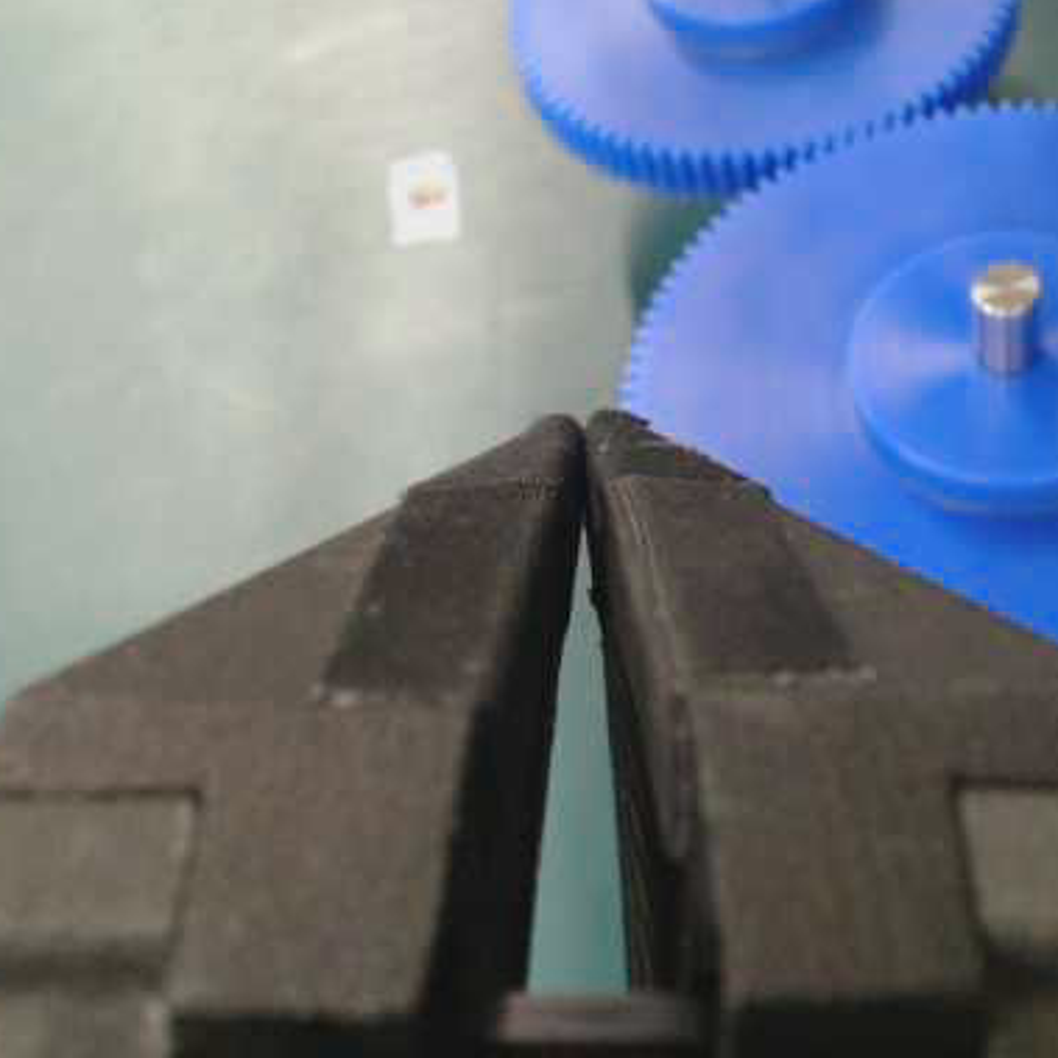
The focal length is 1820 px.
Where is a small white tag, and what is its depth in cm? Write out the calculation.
Position in the image: (422, 180)
Endpoints: (389, 201), (458, 195)
Apparent size = √((458 − 389)² + (201 − 195)²) = 69 px
Actual size ≈ 1.8 cm
Distance = focal length × actual size ÷ apparent size = 1820 × 1.8 ÷ 69 = 47.5 cm
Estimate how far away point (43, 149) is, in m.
0.491
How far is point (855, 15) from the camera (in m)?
0.398
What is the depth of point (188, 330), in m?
0.444
